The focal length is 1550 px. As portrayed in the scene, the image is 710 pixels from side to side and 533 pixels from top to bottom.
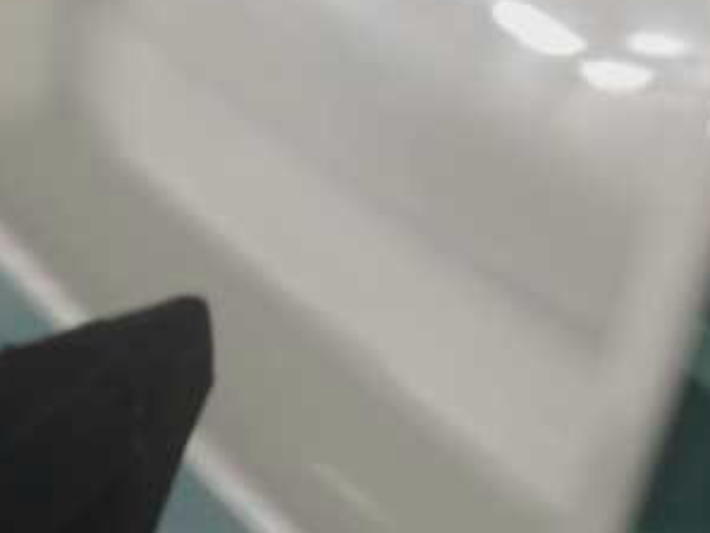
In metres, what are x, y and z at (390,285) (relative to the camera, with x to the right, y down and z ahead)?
(0.008, 0.004, 0.358)

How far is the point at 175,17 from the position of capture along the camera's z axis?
416 millimetres

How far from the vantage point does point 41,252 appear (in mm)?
410

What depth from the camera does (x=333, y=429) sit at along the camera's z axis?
0.38 metres

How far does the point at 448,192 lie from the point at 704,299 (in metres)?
0.07

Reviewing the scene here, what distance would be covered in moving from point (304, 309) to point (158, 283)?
4.2 cm

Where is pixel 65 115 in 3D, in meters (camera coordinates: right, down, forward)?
(-0.086, -0.045, 0.468)

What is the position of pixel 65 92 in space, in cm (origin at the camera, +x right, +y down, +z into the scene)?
(-8.6, -5.2, 46.8)

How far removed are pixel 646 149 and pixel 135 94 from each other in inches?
7.54

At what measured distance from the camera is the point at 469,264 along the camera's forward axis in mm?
334

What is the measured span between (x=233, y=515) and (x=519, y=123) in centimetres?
18.2

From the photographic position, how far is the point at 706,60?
0.27 metres

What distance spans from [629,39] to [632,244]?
0.04 metres

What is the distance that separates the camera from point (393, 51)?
34.5 centimetres

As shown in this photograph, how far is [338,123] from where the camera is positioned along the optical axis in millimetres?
365

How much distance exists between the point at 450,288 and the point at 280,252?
6.6 cm

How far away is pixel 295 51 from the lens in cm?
37.5

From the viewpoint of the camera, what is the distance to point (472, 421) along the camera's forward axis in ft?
1.12
